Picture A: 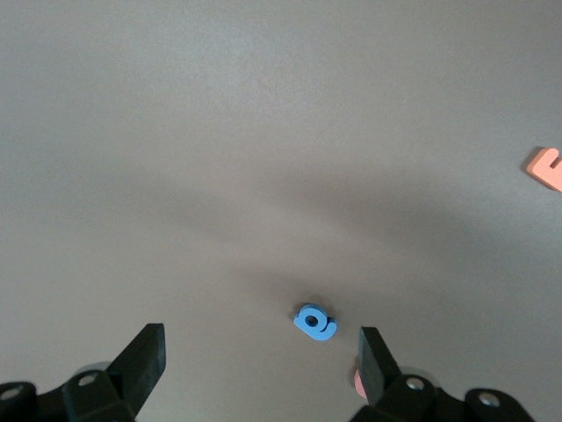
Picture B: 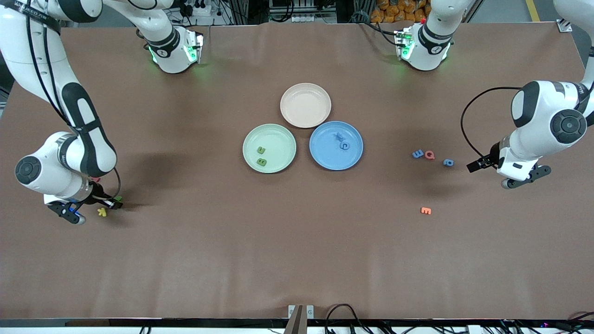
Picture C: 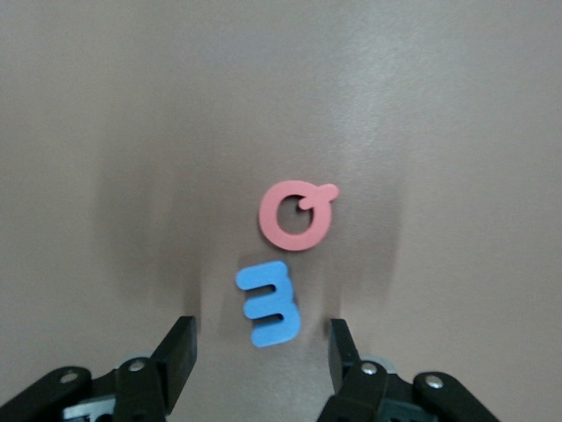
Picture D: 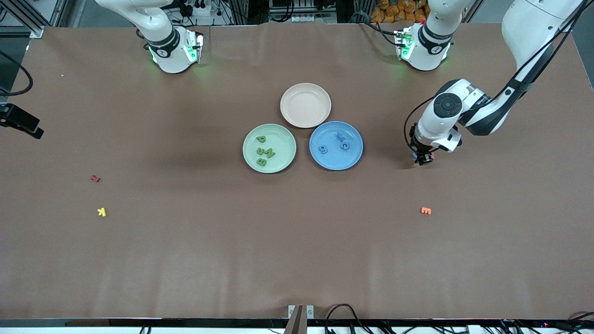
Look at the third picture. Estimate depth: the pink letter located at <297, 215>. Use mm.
162
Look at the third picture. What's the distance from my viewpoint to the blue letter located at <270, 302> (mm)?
156
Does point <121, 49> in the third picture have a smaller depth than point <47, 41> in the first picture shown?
yes
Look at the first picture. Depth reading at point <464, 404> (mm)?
99
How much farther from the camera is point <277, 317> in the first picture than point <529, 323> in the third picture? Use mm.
131
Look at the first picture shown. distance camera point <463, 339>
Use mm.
278
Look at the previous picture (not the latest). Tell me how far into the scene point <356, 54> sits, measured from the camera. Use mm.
160
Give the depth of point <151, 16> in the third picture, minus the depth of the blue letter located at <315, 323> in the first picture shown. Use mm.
-128
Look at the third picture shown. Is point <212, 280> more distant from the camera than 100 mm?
yes
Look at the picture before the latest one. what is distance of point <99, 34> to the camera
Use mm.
161
